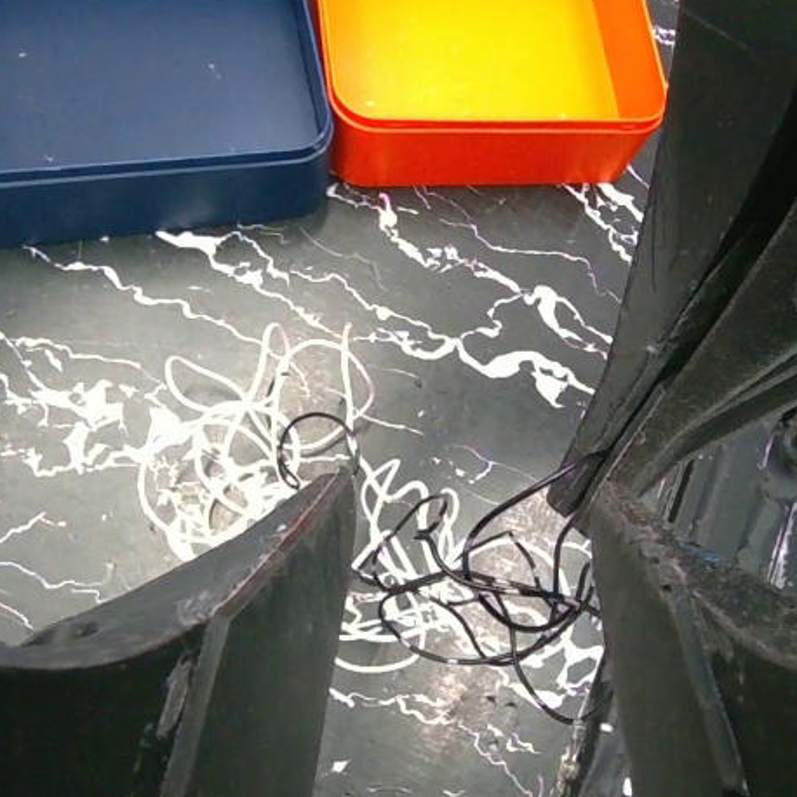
Q1. The navy tray near (110, 103) left or right of gripper?
A1. Left.

Q2. Relative to the navy tray near (110, 103), is the orange tray near (495, 68) on the left or the right in the image?
A2. Right.

Q3. Will moving the gripper forward by 20 centimetres undershoot the orange tray near (495, 68) at the fingertips? Reply YES or NO.
A3. YES.

